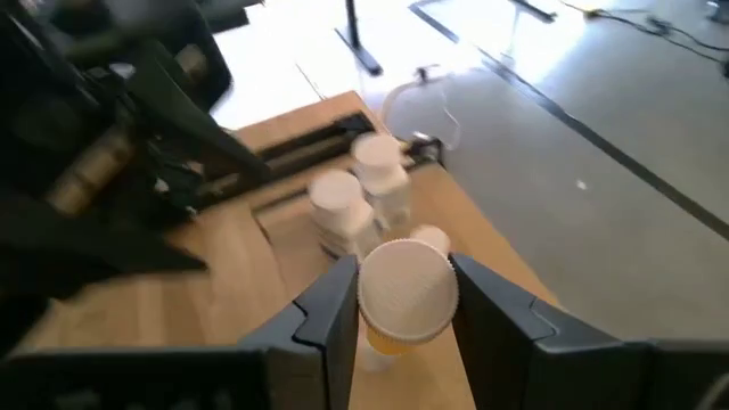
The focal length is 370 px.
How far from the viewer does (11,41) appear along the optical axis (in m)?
0.15

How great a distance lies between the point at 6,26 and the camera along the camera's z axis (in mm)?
144

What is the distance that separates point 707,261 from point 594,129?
0.80 meters

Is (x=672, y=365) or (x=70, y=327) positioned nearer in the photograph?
(x=672, y=365)

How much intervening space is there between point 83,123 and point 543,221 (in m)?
1.62

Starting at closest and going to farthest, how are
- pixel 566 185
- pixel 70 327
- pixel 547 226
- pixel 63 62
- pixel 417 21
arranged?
pixel 63 62, pixel 70 327, pixel 547 226, pixel 566 185, pixel 417 21

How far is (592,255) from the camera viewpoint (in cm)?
140.9

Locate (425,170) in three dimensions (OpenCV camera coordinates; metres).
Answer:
(0.059, -0.038, 0.399)

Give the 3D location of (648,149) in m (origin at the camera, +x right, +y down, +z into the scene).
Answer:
(1.329, -0.266, 1.745)

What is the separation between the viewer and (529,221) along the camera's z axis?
1.54 m

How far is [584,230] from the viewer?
1.49 meters

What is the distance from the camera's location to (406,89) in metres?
2.23

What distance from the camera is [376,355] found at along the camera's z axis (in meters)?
0.28

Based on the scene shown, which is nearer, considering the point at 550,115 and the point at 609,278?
the point at 609,278

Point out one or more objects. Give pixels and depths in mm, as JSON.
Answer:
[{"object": "orange bottle", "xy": [401, 298], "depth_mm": 93}]

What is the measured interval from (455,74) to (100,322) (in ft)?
7.36

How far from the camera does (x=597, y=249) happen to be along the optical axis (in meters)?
1.42

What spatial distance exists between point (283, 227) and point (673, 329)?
1427mm
